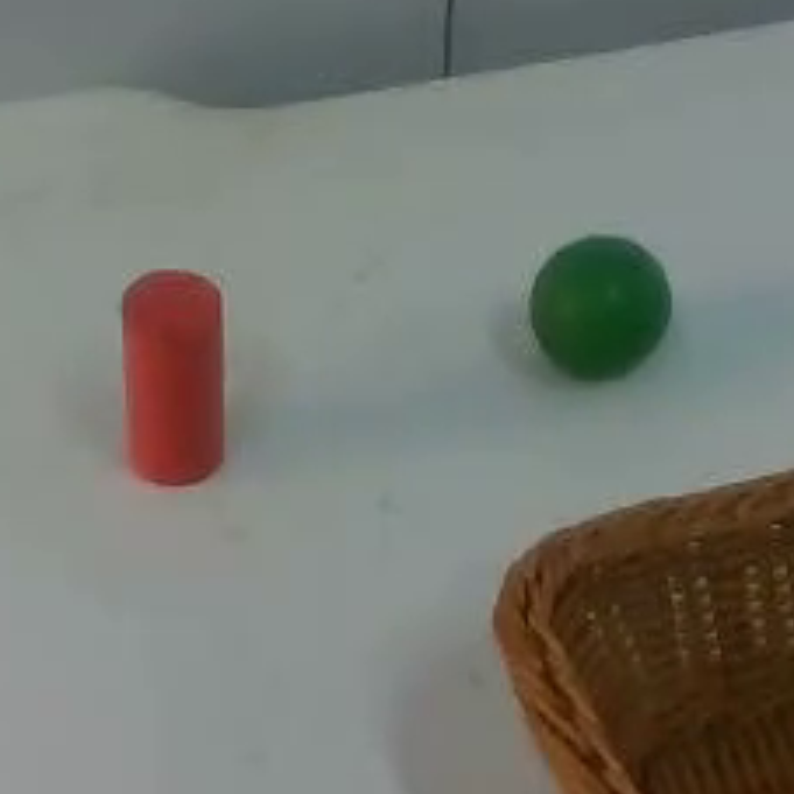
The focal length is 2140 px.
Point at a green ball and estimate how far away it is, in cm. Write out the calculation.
Location: (599, 302)
Edge pixels: (549, 356), (650, 255)
Apparent span = sqrt((650 - 549)^2 + (356 - 255)^2) = 143 px
Real span ≈ 4.5 cm
Depth = focal length * real span / apparent span = 2140 * 4.5 / 143 = 67.3 cm
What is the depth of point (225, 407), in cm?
68.0
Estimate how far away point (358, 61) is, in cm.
84.7
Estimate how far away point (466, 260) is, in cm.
73.7
